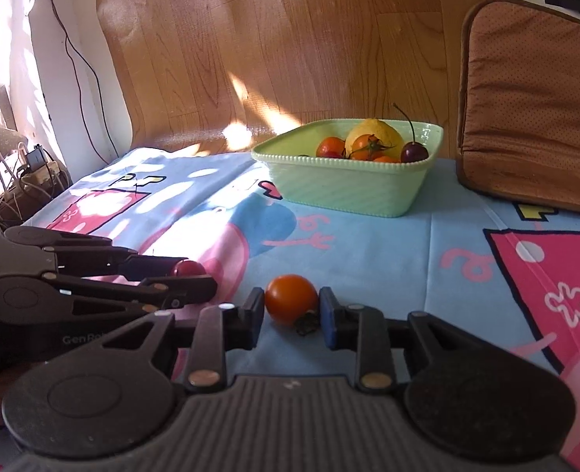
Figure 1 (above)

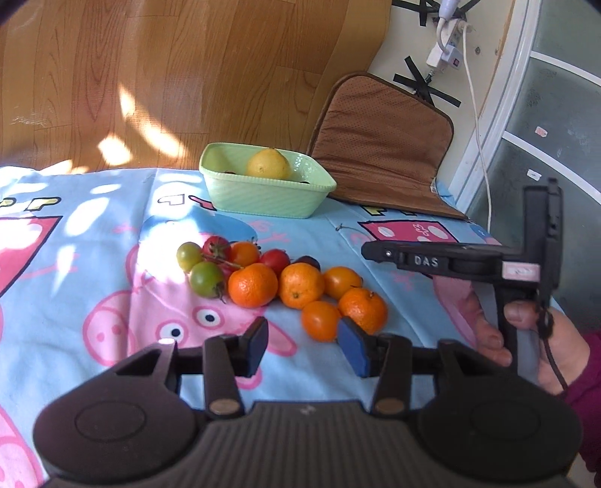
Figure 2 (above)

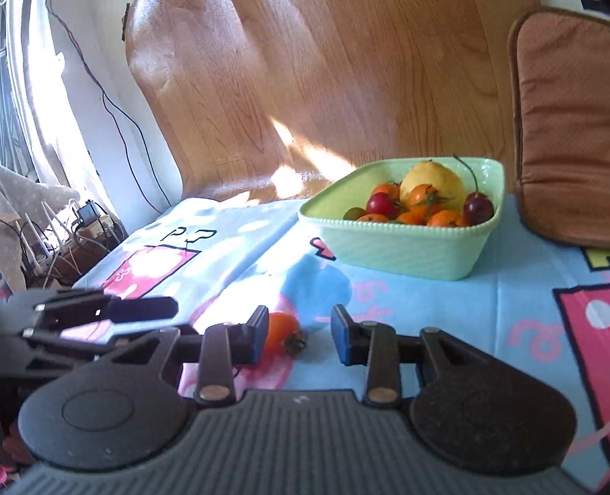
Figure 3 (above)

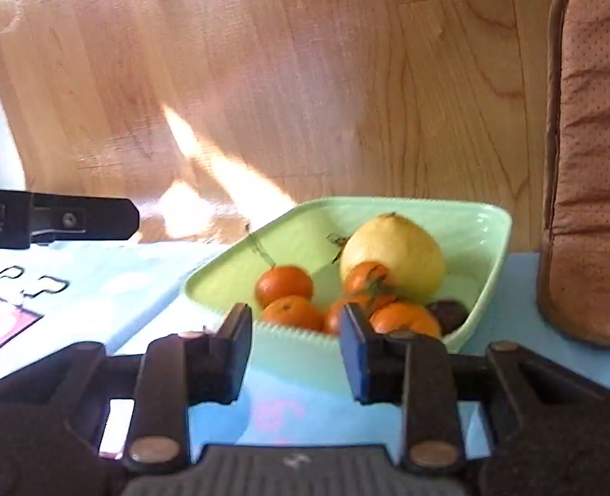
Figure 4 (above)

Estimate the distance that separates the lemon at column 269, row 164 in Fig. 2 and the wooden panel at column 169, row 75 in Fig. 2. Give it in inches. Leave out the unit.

9.1

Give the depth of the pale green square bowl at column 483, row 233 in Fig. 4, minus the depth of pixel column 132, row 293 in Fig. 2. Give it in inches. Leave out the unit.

4.6

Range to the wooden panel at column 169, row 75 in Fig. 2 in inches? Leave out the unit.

13.1

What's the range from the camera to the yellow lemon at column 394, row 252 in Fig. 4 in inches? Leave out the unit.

10.8

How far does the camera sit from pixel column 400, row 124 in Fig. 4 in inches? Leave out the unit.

14.8

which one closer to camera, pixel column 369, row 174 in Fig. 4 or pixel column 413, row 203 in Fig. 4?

pixel column 413, row 203 in Fig. 4

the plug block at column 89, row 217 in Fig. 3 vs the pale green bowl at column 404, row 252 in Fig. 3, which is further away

plug block

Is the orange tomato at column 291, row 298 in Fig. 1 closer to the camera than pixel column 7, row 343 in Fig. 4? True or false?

True.

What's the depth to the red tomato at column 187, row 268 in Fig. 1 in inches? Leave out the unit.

7.2

